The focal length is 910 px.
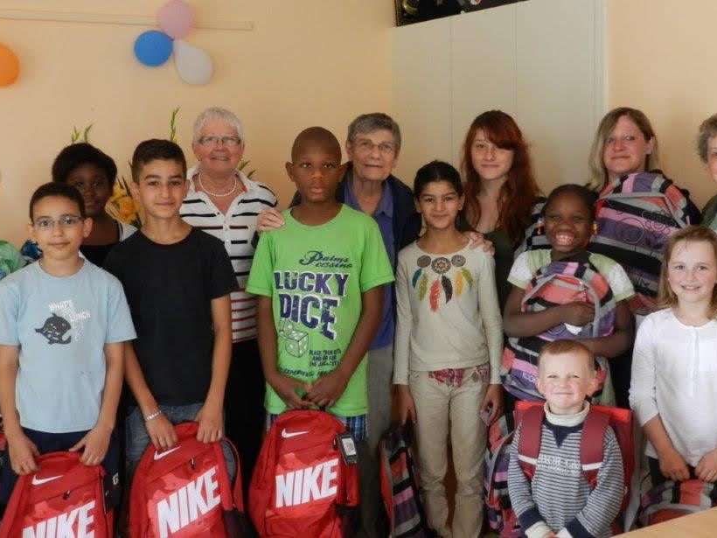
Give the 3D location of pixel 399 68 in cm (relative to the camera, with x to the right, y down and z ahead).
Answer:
(22, -106, 481)

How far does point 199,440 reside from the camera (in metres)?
2.64

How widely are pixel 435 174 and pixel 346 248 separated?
43cm

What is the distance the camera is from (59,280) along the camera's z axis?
2.51 meters

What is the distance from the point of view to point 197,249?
267 cm

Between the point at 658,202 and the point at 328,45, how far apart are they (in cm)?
231

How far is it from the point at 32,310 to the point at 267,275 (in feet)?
2.29

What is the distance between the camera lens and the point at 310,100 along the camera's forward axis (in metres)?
4.65

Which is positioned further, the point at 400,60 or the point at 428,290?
the point at 400,60

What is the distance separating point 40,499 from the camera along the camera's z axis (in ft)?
8.03

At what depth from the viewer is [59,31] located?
13.0 ft

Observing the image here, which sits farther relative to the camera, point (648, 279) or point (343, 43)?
point (343, 43)

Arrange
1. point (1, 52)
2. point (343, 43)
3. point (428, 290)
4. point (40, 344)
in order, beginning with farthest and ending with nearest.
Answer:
1. point (343, 43)
2. point (1, 52)
3. point (428, 290)
4. point (40, 344)

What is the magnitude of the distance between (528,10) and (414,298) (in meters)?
1.61

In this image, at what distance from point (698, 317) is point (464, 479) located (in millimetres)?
941

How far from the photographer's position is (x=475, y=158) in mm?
3151

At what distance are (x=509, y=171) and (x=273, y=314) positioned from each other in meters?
0.98

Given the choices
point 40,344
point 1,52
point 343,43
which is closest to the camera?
point 40,344

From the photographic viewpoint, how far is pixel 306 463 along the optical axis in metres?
2.67

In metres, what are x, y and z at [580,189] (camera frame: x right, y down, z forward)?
(0.68, -0.24, 2.79)

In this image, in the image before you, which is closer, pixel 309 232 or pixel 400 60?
pixel 309 232

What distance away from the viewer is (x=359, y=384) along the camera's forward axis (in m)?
2.85

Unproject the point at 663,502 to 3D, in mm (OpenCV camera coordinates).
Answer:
(825, 632, 2463)
